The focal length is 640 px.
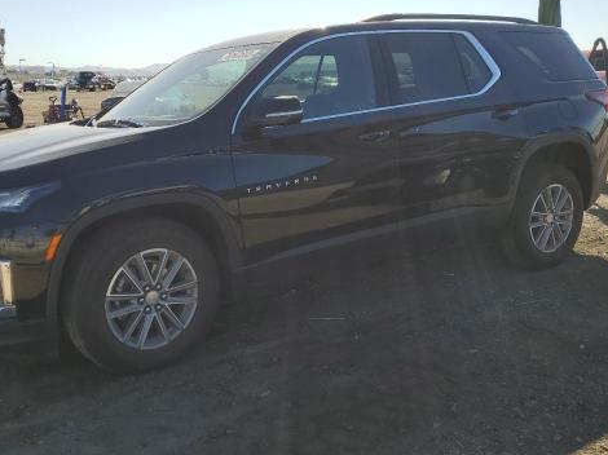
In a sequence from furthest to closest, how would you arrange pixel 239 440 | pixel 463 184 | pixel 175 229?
pixel 463 184
pixel 175 229
pixel 239 440

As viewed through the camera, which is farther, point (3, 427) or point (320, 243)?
point (320, 243)

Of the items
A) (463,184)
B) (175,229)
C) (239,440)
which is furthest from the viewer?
(463,184)

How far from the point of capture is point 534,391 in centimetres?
328

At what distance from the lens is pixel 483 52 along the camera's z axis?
4.69 meters

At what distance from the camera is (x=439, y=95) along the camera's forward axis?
4.35 m

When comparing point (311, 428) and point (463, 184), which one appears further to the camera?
point (463, 184)

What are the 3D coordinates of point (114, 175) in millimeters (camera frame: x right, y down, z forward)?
(-946, -262, 3138)

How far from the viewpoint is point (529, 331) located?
397 cm

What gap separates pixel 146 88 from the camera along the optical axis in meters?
4.45

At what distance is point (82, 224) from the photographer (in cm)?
305

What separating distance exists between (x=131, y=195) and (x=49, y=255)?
0.48 m

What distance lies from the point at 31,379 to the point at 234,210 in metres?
1.42

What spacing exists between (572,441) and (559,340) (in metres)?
1.07

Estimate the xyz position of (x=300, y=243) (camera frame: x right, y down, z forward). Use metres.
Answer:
(-0.02, 0.09, 3.77)

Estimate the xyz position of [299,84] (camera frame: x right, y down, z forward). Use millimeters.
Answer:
(-28, -860, 3826)

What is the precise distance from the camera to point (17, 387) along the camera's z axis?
3312mm

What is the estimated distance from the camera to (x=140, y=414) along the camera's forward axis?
120 inches

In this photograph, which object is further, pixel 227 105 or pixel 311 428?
pixel 227 105

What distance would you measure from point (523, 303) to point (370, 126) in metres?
1.63

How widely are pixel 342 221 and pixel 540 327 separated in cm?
138

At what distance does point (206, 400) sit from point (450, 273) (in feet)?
8.30

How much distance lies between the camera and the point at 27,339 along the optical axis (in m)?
3.05
